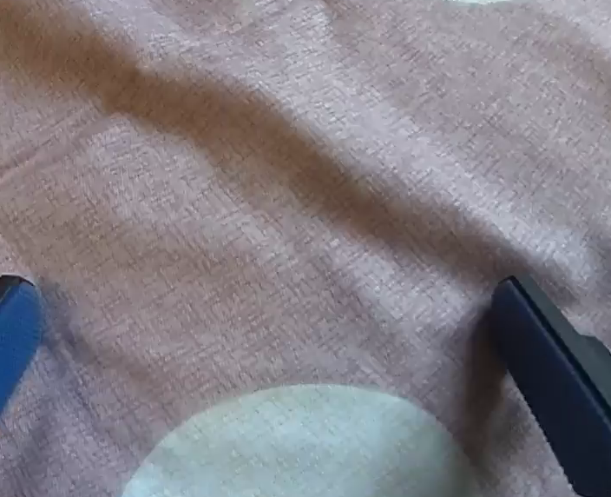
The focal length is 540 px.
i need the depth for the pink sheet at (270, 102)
about 120 millimeters
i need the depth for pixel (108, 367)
about 102 millimeters
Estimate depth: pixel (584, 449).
about 73 millimeters
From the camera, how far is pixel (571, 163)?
about 122 millimeters
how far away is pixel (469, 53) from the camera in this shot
about 134 millimeters
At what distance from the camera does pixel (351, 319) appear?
about 108 millimeters
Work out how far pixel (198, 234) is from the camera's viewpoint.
about 114 millimeters
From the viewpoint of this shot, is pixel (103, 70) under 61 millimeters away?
no
